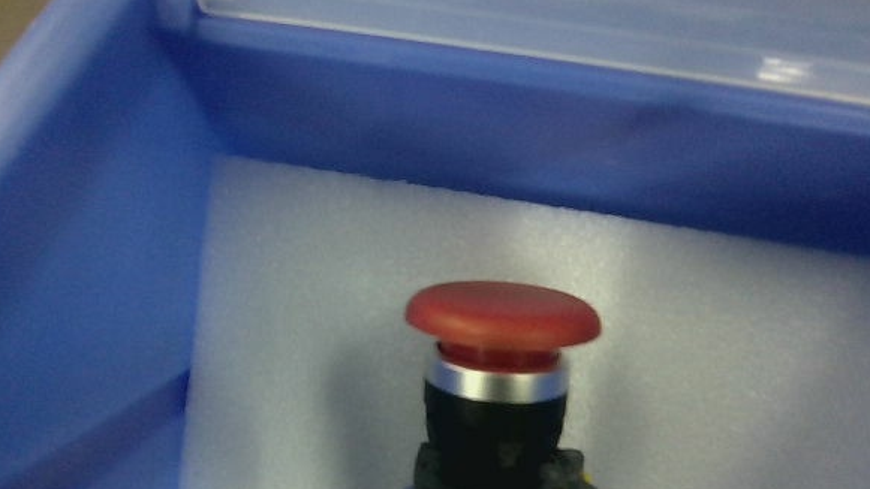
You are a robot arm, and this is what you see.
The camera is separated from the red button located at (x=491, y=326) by 12.4 centimetres.
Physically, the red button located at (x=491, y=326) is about 3.6 centimetres in length.
